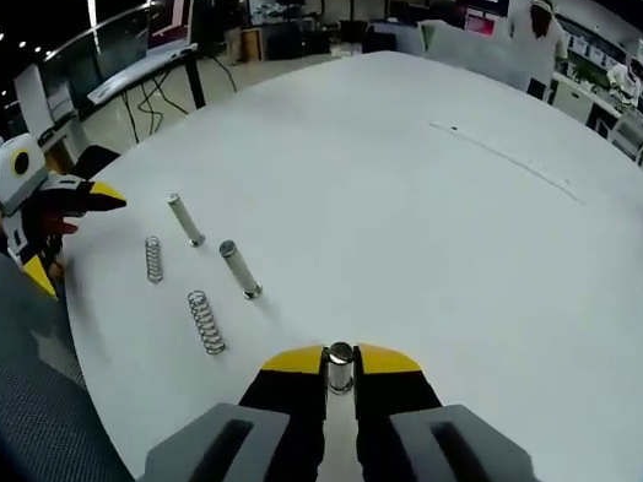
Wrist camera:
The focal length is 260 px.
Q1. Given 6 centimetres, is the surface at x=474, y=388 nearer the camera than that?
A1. no

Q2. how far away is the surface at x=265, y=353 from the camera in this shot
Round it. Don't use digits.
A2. seventeen centimetres

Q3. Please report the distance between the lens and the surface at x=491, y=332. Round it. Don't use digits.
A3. sixteen centimetres

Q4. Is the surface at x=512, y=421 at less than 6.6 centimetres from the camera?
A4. no

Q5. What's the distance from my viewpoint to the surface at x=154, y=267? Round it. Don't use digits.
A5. twenty-two centimetres

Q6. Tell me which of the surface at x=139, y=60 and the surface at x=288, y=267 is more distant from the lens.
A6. the surface at x=139, y=60

